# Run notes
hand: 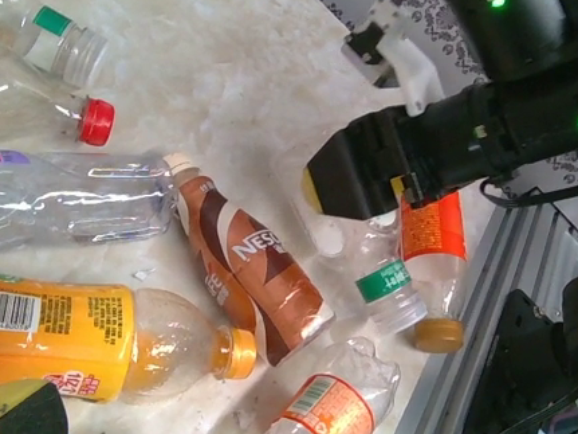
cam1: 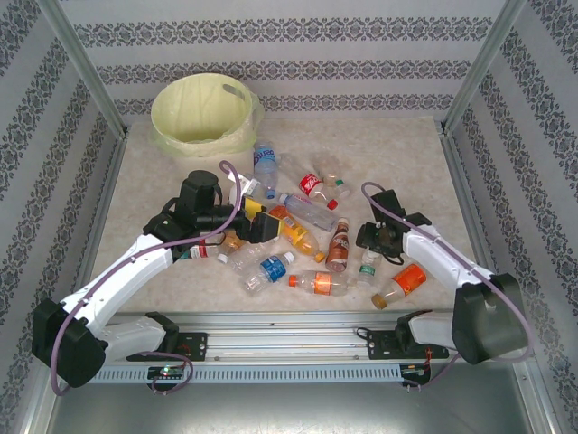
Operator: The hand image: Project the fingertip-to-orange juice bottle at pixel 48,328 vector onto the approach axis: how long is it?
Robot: 128 mm
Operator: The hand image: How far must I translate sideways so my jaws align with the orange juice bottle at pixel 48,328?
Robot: left by 130 mm
